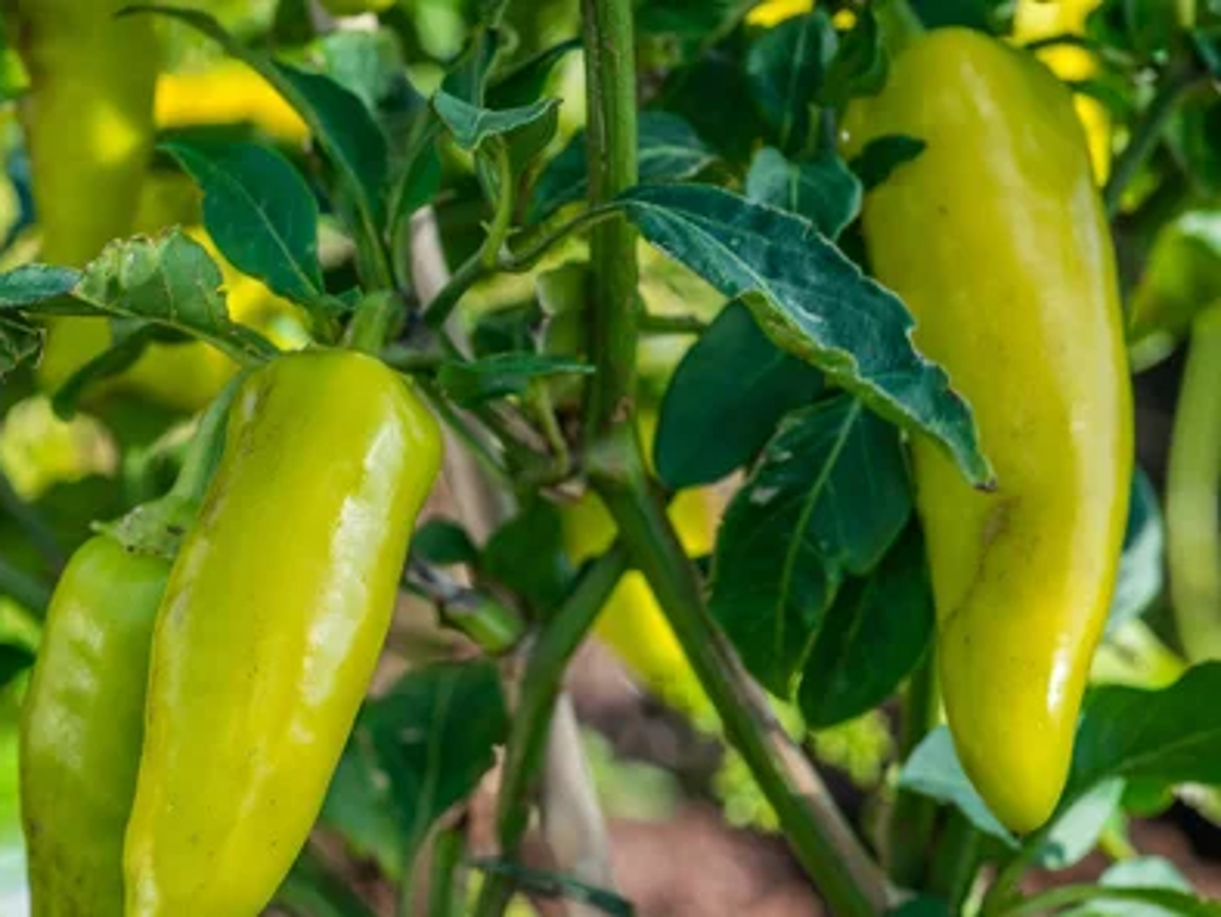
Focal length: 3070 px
How far is the pepper stem at (184, 491) from where the picture was taken? Tell me briefly.
Answer:
The depth of the pepper stem at (184, 491) is 49.0 cm.
The thick green stem at (745, 701) is how far from the camera? Answer in a sentence.
Answer:
The distance between the lens and the thick green stem at (745, 701) is 55.3 cm.
What is the Euclidean distance between the pepper stem at (184, 491) and the thick green stem at (745, 701)? Answer in a sentence.
Answer:
Between the pepper stem at (184, 491) and the thick green stem at (745, 701), the distance is 12.2 cm.
Estimate the camera's range to the point at (1008, 94). Answer in a sentence.
Answer:
Along the camera's viewing axis, the point at (1008, 94) is 49.8 cm out.
Camera-to-pepper with pointed tip at (1021, 382) range? Answer in a sentence.
Answer:
The camera is separated from the pepper with pointed tip at (1021, 382) by 49.0 cm.
